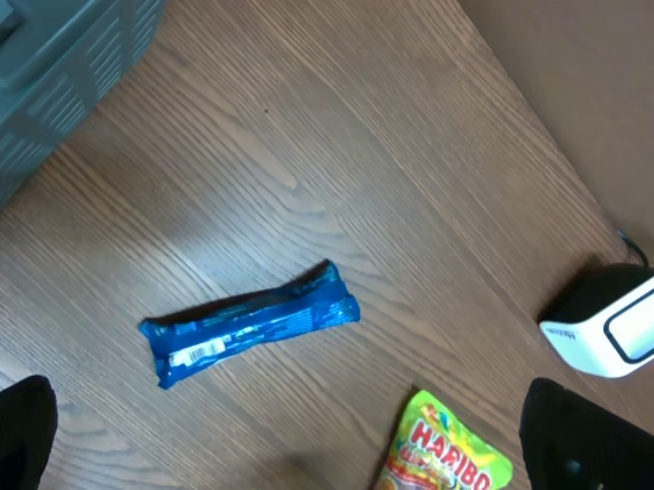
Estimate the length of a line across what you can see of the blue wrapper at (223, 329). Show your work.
Real size ≈ 18.2 cm
Opposite edges: (154, 355), (345, 286)
Size in the image = √((345 - 154)² + (355 - 286)²) = 203 px
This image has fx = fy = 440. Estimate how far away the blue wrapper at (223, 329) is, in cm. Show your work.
Depth = focal length × real size / size in the image = 440 × 18.2 / 203 = 39.4 cm
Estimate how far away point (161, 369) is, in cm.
37.9
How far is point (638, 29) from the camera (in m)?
0.359
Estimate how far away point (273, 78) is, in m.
0.406
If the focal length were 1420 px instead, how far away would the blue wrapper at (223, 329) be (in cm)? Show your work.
Depth = focal length × real size / size in the image = 1420 × 18.2 / 203 = 127.3 cm
